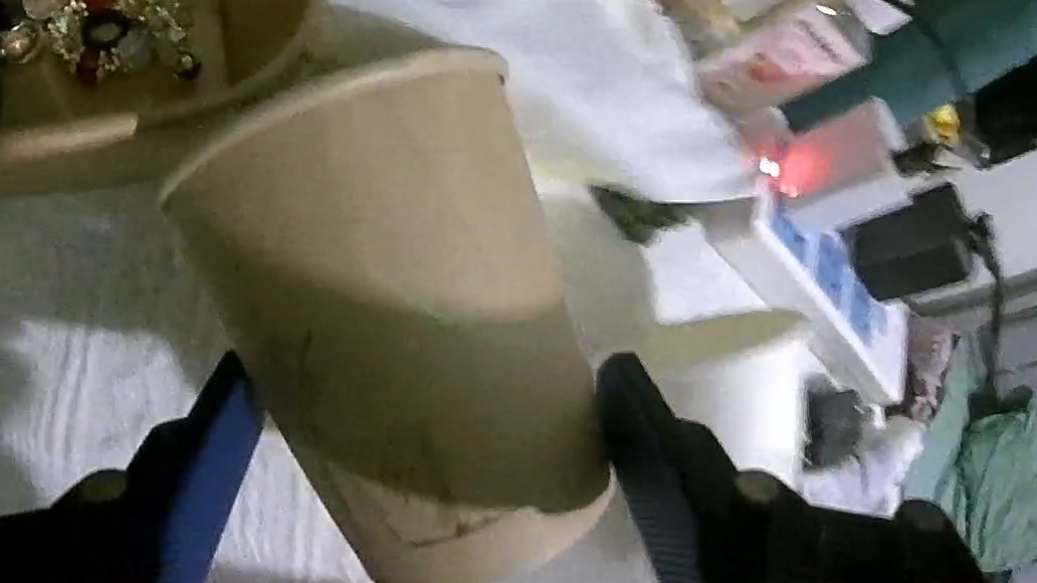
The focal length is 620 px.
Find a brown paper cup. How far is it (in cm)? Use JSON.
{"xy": [364, 226], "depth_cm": 8.6}
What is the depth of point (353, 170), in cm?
8.5
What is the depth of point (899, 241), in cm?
25.2
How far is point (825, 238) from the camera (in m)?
0.26
